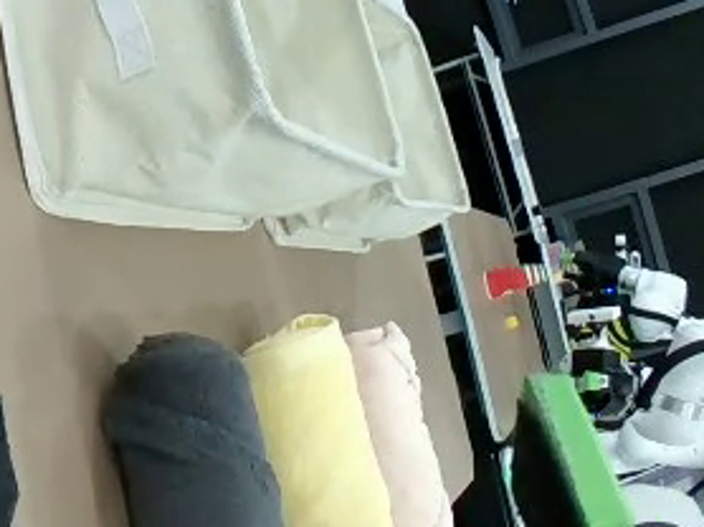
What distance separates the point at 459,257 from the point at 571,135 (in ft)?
8.681

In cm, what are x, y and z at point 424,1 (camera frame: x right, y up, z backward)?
(40.1, 138.3, -474.4)

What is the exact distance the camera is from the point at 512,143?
182.02 inches

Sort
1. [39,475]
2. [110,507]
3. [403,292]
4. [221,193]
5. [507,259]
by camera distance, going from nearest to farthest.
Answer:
1. [39,475]
2. [110,507]
3. [221,193]
4. [403,292]
5. [507,259]

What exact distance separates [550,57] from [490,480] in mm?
3088

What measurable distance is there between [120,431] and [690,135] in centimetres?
450.8

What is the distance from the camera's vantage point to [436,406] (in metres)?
1.142

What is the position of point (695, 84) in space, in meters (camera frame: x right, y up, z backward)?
(1.789, 0.875, -4.467)

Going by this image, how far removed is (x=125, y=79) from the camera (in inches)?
17.03

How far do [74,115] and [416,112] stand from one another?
0.588 meters

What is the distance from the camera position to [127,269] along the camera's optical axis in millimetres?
524

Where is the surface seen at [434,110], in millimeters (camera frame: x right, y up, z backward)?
(91, 166, -992)

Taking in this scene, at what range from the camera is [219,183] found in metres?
0.490

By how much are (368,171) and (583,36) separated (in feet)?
14.152

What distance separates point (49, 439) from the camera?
1.354 ft

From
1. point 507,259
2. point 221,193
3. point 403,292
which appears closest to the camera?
point 221,193

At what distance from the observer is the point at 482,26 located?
15.437 ft

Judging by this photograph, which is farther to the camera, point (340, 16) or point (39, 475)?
point (340, 16)

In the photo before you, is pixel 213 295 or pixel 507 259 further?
pixel 507 259

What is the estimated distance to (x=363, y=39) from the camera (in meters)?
0.683

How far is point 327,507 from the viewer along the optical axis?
59.0 centimetres

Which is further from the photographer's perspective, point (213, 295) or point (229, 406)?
point (213, 295)

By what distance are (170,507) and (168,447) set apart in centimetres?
3.0
